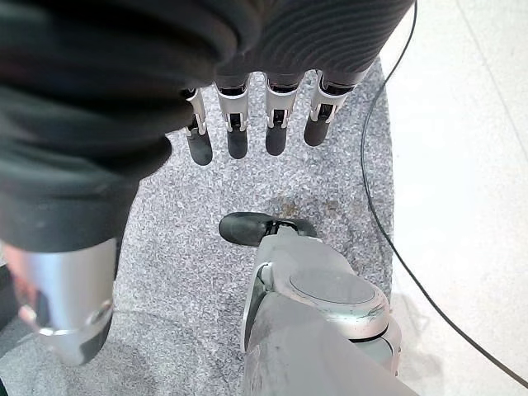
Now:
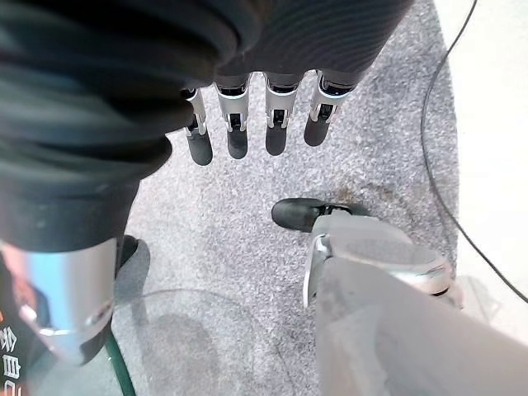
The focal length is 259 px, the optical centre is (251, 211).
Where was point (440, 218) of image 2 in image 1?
[377, 235]
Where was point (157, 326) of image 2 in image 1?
hidden
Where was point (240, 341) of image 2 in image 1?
[181, 365]
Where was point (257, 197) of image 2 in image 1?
[205, 210]
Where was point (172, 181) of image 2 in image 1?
hidden
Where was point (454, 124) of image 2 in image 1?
[389, 148]
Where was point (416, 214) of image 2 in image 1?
[356, 231]
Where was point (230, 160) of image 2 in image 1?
[176, 170]
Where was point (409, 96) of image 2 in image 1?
[351, 120]
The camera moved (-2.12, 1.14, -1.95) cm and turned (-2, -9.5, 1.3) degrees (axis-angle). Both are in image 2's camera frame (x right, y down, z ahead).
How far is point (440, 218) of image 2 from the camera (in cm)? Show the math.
Same point in image 1: (377, 235)
Lens distortion: small
With the camera's turn undone = (377, 235) rotated by (2, 9.5, -1.3) degrees = (435, 224)
Shift in y = 224 - 218 = 6 px, too small to triangulate
Estimated depth ≈ 51.6 cm
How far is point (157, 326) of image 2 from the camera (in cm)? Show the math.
Same point in image 1: hidden, so can't triangulate
Estimated depth ≈ 67.0 cm
